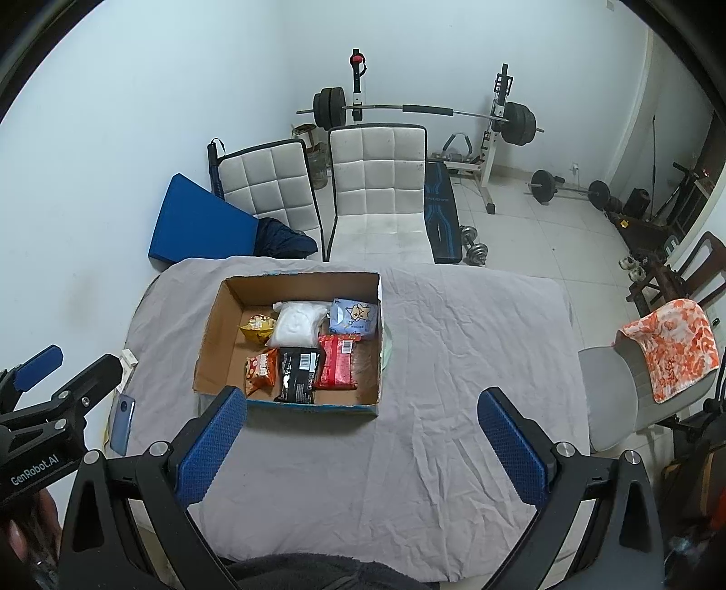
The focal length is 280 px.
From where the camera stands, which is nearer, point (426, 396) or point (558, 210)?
point (426, 396)

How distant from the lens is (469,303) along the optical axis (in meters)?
0.603

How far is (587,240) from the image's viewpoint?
1722 millimetres

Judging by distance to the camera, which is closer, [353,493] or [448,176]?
[353,493]

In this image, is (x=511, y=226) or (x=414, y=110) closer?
(x=414, y=110)

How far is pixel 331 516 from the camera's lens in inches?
15.58

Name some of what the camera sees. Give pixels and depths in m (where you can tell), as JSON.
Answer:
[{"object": "open cardboard box", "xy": [213, 331], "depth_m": 0.510}, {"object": "orange cloth", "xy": [667, 349]}]

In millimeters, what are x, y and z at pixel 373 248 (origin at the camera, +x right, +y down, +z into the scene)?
(54, -250, 1125)

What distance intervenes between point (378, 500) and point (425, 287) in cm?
46.0

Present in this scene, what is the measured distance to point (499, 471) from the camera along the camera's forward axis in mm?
415

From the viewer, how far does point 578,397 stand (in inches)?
18.31

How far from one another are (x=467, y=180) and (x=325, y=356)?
218.1cm

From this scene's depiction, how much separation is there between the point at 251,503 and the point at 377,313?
45.9 cm

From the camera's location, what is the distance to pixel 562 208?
1.917m

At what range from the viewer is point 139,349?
56.1cm

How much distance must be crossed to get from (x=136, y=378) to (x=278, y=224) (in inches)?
32.41

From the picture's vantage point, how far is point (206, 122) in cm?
80.6

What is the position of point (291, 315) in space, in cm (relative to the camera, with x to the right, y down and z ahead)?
(-13.9, 1.3, 55.4)
